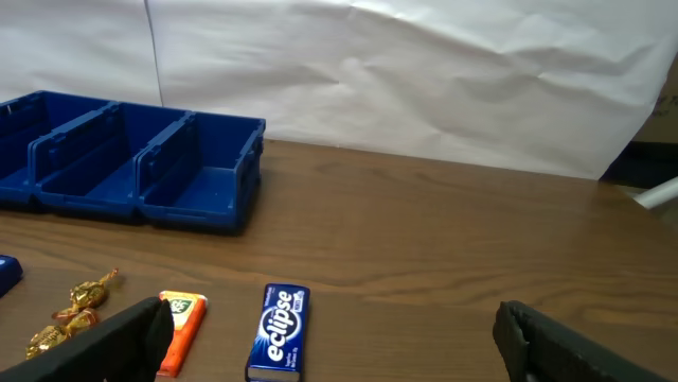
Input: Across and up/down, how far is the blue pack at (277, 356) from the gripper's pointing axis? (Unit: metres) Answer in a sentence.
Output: The gripper should go 0.044 m to the left and 0.141 m down.
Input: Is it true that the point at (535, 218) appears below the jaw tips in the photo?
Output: No.
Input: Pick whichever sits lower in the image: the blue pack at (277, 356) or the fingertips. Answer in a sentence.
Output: The blue pack at (277, 356) is lower in the image.
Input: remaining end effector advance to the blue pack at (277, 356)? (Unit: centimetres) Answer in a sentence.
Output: Moving straight along its axis, the tool tip reaches the level of the blue pack at (277, 356) after 8.6 cm.
